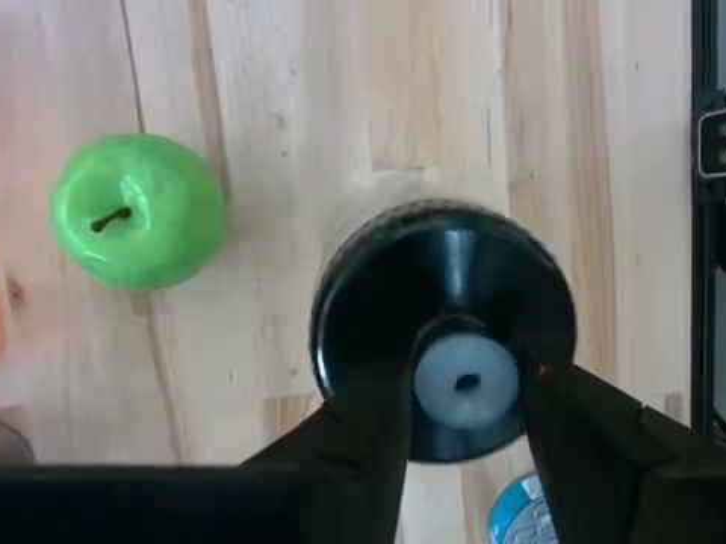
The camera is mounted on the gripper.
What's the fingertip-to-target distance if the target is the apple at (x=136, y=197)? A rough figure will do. Estimated at 20 cm.
